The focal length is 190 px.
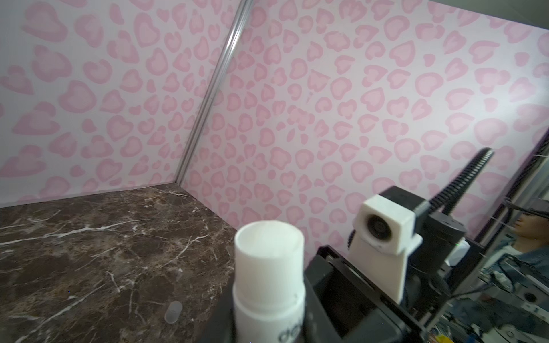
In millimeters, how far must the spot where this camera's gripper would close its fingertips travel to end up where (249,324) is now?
34

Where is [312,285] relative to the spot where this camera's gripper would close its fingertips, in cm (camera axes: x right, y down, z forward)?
(3.9, 3.9, 6.8)

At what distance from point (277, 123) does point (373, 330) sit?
678mm

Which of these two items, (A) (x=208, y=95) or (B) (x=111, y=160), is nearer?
(B) (x=111, y=160)

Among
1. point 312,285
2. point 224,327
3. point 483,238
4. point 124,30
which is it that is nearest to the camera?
point 224,327

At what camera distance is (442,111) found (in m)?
0.59

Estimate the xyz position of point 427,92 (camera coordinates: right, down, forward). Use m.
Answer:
(0.499, -0.230, 0.598)

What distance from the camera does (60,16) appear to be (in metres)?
0.38

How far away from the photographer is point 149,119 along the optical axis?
2.104 ft

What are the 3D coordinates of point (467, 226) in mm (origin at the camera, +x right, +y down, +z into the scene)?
(598, 154, 572)

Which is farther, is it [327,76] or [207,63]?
[207,63]

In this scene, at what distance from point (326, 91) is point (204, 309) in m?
0.71

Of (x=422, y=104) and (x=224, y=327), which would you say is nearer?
(x=224, y=327)

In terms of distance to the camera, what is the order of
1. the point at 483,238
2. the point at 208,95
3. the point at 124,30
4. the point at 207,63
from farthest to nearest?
the point at 208,95, the point at 207,63, the point at 483,238, the point at 124,30

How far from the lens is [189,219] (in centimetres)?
66.6

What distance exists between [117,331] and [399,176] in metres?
0.79

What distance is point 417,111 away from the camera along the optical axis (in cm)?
60.7

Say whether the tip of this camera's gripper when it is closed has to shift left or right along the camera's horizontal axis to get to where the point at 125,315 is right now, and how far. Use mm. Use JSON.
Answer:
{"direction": "left", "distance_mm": 252}

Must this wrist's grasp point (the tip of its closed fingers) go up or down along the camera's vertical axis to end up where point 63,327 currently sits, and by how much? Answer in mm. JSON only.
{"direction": "down", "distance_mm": 173}

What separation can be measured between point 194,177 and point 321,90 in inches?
25.11

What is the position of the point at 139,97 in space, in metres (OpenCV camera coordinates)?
(-0.387, -0.207, 0.581)

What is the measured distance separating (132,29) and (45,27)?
0.17 meters

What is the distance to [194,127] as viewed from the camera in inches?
32.61

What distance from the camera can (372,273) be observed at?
0.564 ft

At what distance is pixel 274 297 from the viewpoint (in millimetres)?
59

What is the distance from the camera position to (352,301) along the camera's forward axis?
0.17 m

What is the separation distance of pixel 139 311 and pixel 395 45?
3.088ft
